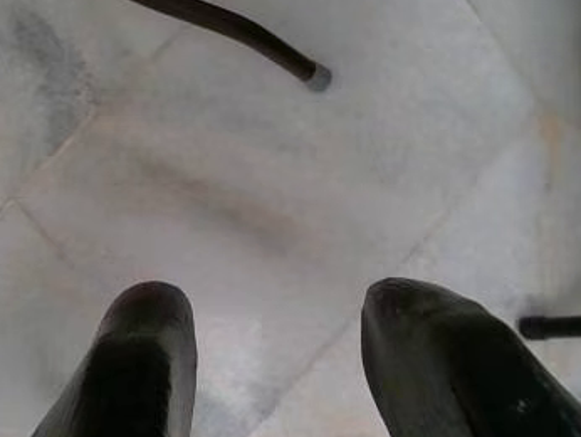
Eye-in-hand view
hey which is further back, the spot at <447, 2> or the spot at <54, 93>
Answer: The spot at <447, 2> is further.
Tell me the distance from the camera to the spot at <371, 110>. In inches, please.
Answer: Roughly 28.4 in from the viewpoint.
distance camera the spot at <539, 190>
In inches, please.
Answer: Roughly 29.2 in from the viewpoint.
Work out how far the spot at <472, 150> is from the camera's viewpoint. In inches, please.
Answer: Close to 28.9 in.
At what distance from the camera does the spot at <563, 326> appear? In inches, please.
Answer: About 26.3 in.
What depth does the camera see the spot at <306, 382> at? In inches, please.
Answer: Somewhere near 25.7 in.
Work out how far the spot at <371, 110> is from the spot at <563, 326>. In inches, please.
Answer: approx 11.1 in
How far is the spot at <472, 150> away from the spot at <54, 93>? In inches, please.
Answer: About 17.0 in apart.
